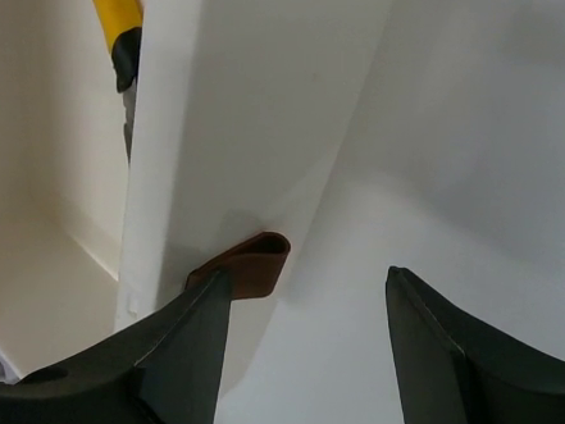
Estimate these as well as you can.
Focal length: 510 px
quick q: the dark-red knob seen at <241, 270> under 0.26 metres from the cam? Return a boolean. true
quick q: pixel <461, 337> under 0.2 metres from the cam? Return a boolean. true
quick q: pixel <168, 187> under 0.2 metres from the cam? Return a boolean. true
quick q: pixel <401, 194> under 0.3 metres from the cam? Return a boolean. true
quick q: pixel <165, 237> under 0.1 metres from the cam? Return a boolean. false
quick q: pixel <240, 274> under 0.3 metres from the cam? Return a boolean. true
